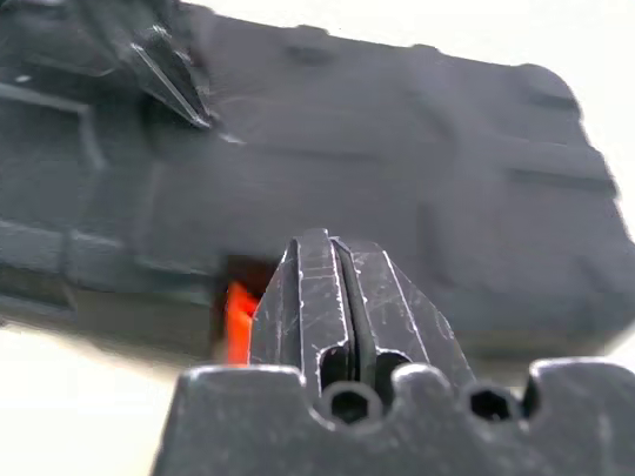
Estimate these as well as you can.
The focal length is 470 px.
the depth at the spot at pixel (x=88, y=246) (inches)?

4.7 in.

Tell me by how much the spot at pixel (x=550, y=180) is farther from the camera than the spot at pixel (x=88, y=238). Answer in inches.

1.8 in.

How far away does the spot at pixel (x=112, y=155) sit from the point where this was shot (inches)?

5.3 in.

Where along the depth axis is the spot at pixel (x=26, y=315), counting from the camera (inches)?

4.8 in.

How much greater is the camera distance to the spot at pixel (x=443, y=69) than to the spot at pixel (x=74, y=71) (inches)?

1.8 in.

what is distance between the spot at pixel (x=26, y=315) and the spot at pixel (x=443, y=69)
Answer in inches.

6.8 in.

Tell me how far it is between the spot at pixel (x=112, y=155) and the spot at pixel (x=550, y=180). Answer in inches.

5.7 in.

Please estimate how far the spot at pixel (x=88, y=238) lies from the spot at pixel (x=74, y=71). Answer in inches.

2.4 in.

